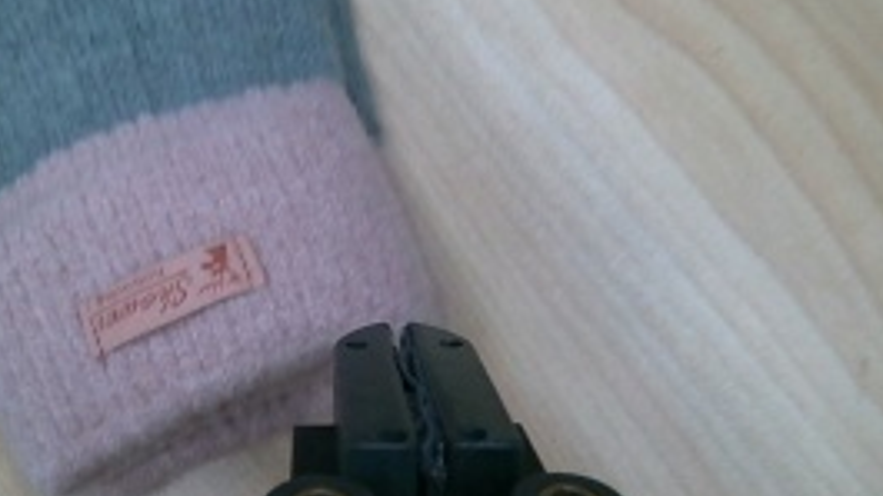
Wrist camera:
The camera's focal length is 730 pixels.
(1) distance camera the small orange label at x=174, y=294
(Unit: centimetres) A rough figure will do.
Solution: The camera is 12 centimetres from the small orange label at x=174, y=294.
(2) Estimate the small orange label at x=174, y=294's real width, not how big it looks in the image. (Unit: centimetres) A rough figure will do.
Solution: 1 centimetre wide.
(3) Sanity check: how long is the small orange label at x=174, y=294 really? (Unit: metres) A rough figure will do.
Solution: Looks like 0.03 metres.
